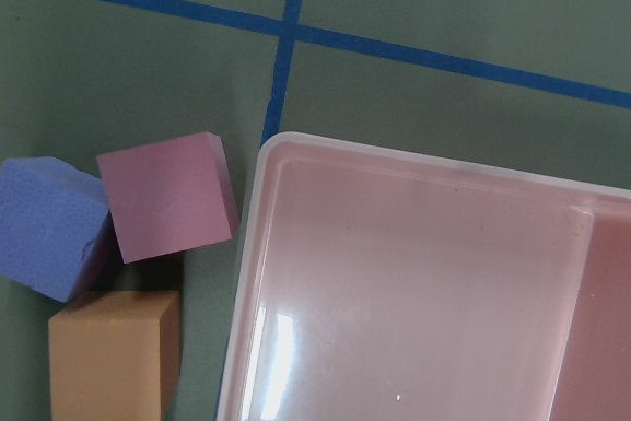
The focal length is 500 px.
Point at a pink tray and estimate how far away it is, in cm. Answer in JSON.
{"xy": [448, 320], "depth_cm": 34.8}
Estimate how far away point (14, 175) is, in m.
0.263
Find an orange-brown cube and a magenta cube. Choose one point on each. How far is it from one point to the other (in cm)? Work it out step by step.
Orange-brown cube: at (113, 340), depth ≈ 27.8 cm
Magenta cube: at (168, 190), depth ≈ 26.7 cm
Difference in the image plane ≈ 8.9 cm
Depth difference = 27.8 − 26.7 = 1.1 cm
Distance = √(difference in the image plane² + depth difference²) = √(8.9² + 1.1²) = 9.0 cm
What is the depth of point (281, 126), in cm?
32.6
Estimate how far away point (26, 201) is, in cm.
26.5
